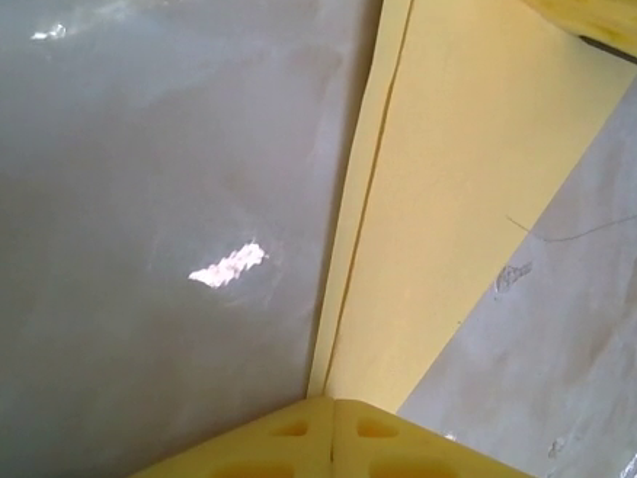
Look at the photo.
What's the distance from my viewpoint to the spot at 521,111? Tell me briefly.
The spot at 521,111 appears at a camera distance of 11.0 cm.
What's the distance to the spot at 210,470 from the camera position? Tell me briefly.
In this image, the depth of the spot at 210,470 is roughly 7.1 cm.
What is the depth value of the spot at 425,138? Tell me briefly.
Seen from the camera, the spot at 425,138 lies at a depth of 9.4 cm.
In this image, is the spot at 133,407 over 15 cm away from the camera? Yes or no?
No.
